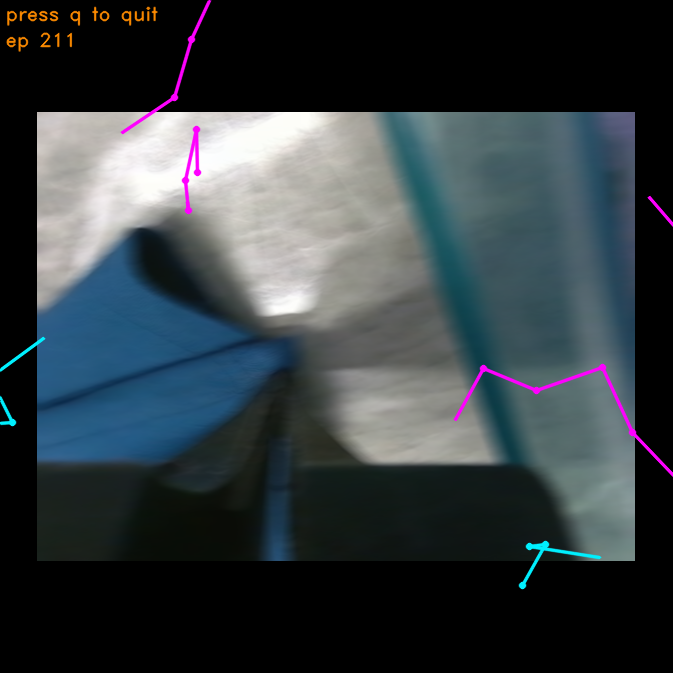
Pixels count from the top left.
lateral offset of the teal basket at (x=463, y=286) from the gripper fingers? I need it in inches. Estimate: 2.0 in to the right.
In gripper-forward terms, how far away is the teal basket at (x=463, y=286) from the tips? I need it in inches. 0.4 in.
